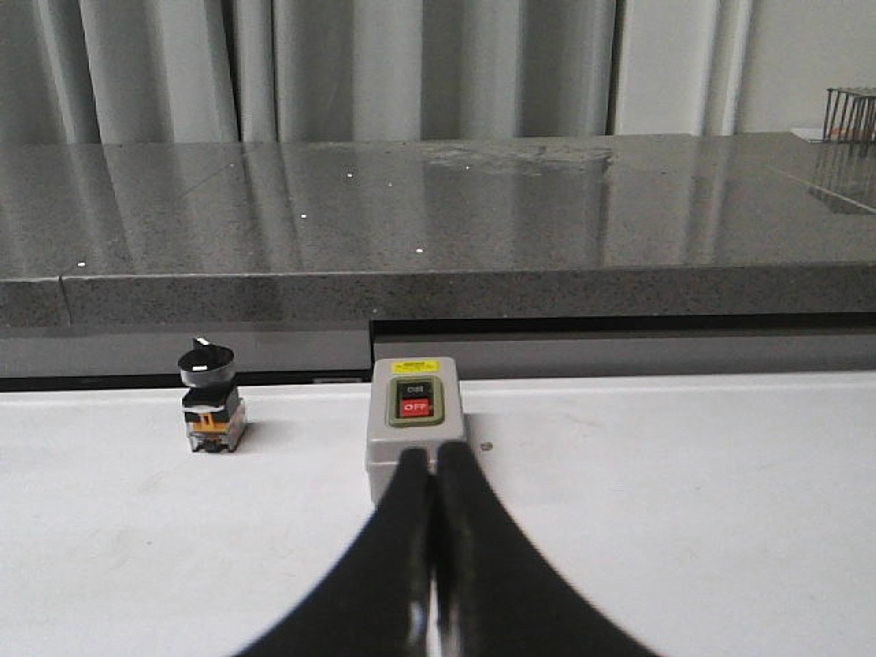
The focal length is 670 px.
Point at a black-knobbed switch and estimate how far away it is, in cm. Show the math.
Location: (210, 397)
Opposite edges: (203, 338), (219, 451)
Size in the image = √((219 - 203)² + (451 - 338)²) = 114 px
Physical size ≈ 7.6 cm
Distance = focal length · physical size / size in the image = 670 · 7.6 / 114 = 44.7 cm
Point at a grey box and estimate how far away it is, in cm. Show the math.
Location: (418, 426)
Opposite edges: (367, 431), (466, 431)
Size in the image = 466 - 367 = 99 px
Physical size ≈ 5.7 cm
Distance = focal length · physical size / size in the image = 670 · 5.7 / 99 = 38.6 cm
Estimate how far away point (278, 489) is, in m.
0.417
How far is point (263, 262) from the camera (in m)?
0.521
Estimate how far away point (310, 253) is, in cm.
53.8
